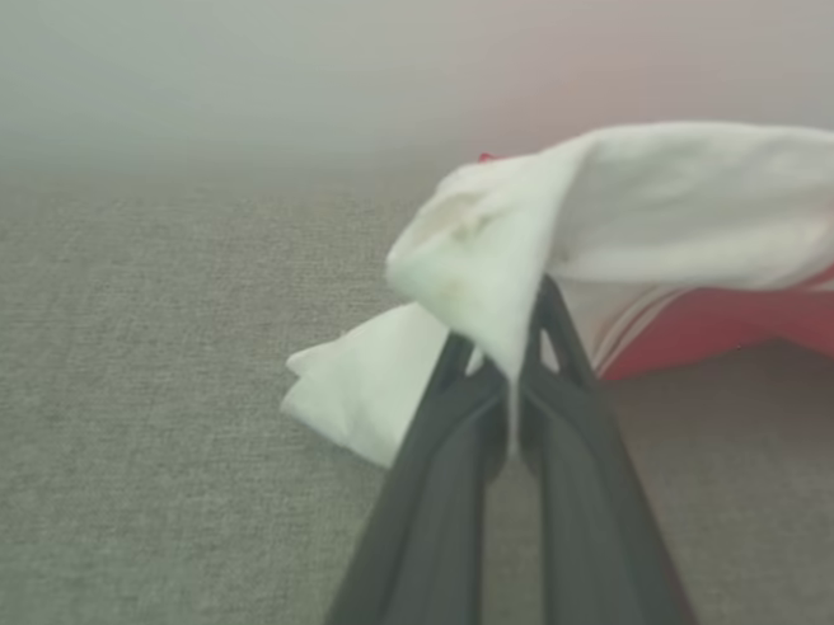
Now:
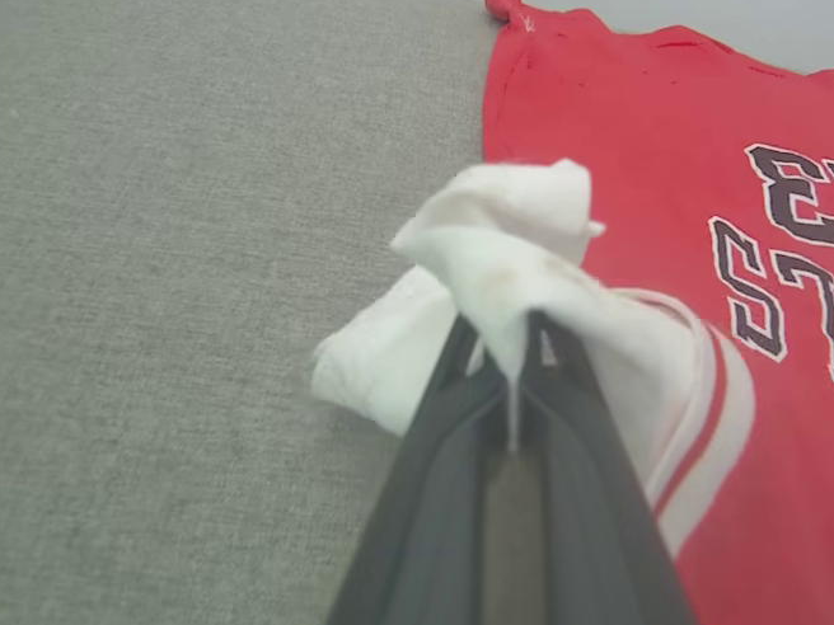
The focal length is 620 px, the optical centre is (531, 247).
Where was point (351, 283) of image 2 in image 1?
out of view
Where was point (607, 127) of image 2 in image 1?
out of view
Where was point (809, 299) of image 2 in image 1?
out of view
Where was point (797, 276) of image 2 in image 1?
out of view
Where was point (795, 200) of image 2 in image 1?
out of view
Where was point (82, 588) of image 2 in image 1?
out of view
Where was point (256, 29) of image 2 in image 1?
[60, 592]
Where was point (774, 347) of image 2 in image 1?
out of view
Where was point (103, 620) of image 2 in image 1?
out of view
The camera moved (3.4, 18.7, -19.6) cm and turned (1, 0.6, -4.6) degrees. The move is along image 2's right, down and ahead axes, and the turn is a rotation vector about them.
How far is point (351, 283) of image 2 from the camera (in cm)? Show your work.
Match in image 1: out of view, so can't triangulate
Depth by eye ≈ 21.2 cm
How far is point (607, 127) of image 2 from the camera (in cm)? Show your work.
Match in image 1: out of view, so can't triangulate
Depth by eye ≈ 32.0 cm
